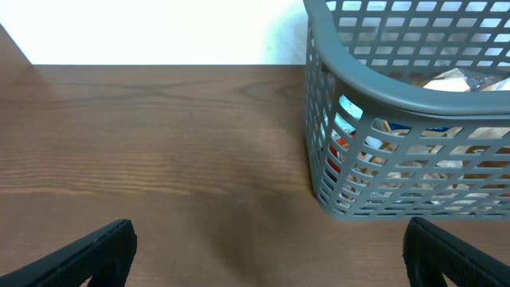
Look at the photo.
the container @ x=398, y=91 sideways correction (cm; positive means left) = -8.3
the container @ x=398, y=91 offset from the jaw tips along pointing direction (cm) = 7.6
the container @ x=398, y=91 vertical displacement from fingertip boresight, wrist camera (cm; use signs: + is down) = -3.4
